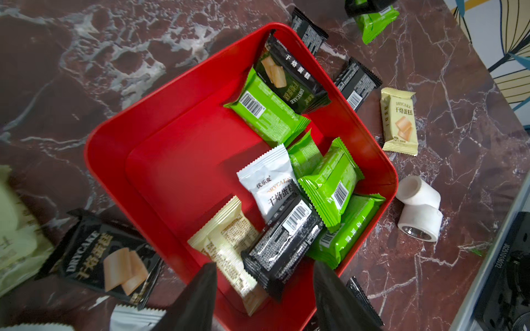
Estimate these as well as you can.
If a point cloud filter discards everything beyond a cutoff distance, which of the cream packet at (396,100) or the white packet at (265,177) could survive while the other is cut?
the white packet

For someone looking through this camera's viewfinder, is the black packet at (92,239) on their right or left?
left

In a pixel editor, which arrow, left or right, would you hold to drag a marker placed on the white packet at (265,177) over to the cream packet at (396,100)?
right

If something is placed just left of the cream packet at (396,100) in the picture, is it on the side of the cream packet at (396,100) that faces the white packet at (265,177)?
yes

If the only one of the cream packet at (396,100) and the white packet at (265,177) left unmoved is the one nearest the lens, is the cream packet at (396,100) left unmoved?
no

